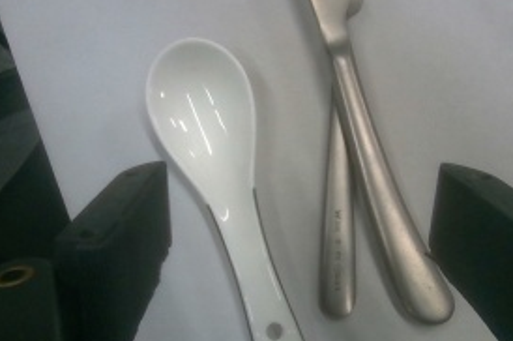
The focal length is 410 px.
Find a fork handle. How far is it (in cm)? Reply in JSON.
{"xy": [339, 244], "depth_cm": 15.2}
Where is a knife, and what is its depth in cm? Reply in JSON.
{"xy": [364, 150], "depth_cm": 16.2}
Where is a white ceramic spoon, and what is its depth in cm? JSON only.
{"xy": [208, 122], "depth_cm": 16.3}
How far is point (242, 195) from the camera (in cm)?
15.3
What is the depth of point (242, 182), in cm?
15.5
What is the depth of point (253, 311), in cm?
13.8
